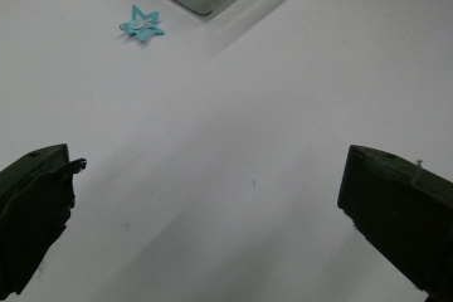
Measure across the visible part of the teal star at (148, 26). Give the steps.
Physical span ≈ 2.6 cm
Edges: (131, 16), (162, 35)
Apparent span = √((162 - 131)² + (35 - 16)²) = 36 px
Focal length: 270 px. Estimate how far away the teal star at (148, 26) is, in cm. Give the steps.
Depth = focal length × physical span / apparent span = 270 × 2.6 / 36 = 19.5 cm
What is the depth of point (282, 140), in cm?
14.9
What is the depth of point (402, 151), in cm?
14.0
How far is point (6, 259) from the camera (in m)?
0.061
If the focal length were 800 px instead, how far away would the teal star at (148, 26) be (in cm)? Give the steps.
Depth = focal length × physical span / apparent span = 800 × 2.6 / 36 = 57.8 cm
